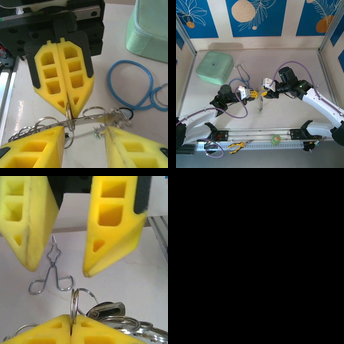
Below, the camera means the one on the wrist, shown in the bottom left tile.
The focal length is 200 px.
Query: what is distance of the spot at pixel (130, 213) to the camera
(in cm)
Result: 8.5 cm
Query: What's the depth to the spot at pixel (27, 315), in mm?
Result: 380 mm
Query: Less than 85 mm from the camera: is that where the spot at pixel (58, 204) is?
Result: no
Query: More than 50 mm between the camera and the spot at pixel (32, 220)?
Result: yes
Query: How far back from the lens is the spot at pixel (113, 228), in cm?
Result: 8.7 cm
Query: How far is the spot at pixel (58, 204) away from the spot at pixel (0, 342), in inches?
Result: 11.7 in
